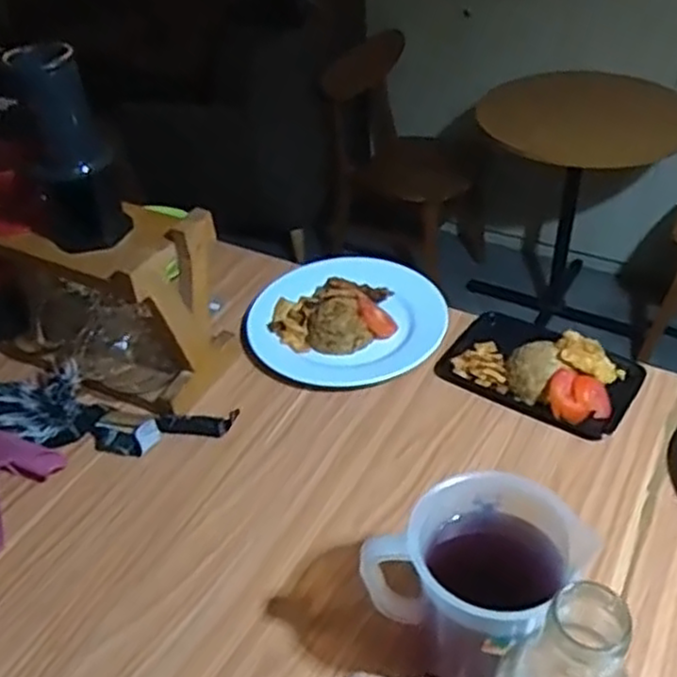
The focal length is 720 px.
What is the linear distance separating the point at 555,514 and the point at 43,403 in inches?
23.36

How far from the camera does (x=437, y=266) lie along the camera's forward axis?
2.62 meters

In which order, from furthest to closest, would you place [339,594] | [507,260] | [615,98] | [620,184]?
[507,260] > [620,184] > [615,98] > [339,594]

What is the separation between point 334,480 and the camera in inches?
30.21

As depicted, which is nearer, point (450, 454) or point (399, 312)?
point (450, 454)

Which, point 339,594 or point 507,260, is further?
point 507,260

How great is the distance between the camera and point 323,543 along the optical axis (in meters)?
0.71

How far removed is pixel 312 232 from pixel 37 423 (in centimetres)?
214.0

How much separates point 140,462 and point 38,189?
0.31 meters

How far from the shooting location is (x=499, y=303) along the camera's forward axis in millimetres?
2804

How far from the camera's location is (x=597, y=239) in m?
2.74

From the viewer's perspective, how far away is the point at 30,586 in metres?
0.69

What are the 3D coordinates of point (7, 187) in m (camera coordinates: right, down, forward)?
(-0.351, -0.160, 0.767)

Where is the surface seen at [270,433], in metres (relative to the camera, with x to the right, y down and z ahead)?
(-0.078, 0.108, 0.828)

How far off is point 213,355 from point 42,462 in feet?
0.73

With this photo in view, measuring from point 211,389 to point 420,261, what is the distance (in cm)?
182.6

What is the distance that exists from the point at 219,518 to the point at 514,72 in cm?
225.2

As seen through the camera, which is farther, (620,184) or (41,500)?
(620,184)

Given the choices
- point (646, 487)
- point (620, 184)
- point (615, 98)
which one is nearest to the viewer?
point (646, 487)

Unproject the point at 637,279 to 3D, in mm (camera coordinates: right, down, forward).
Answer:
(1081, -213, 2617)

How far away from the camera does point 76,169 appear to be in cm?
73.2

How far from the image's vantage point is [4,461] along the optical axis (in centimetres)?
79.4

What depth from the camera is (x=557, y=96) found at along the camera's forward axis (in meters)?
2.07
